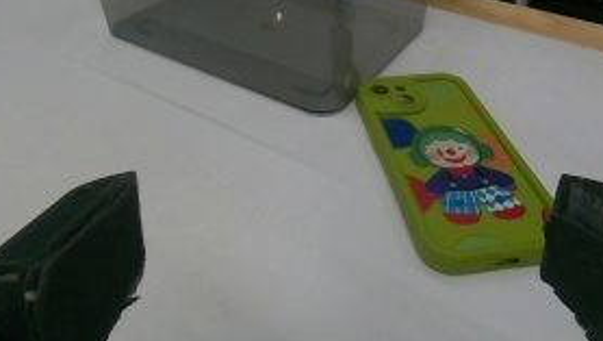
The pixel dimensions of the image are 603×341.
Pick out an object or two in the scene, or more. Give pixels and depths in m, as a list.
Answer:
- green phone case [456, 172]: 0.257 m

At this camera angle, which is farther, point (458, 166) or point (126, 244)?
point (458, 166)

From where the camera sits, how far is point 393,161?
0.860ft

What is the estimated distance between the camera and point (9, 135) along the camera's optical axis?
29.4 centimetres

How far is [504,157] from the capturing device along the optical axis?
267 mm

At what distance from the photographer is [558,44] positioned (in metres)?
0.382

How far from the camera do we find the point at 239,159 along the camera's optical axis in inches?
10.98

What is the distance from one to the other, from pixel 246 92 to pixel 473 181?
0.536 ft

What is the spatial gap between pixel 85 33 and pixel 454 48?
0.304 metres

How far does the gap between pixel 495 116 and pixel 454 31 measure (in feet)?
0.385

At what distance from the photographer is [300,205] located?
9.98 inches

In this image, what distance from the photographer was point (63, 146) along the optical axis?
286 millimetres

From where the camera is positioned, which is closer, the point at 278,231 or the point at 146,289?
the point at 146,289

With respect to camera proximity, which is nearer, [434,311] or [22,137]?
[434,311]

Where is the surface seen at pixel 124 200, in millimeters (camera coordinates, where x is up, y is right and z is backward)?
(-5, -30, -80)

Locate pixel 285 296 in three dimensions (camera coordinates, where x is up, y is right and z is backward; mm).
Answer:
(-57, -7, -213)

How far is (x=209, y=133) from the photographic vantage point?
29.7 cm

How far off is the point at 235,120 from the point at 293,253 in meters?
0.112
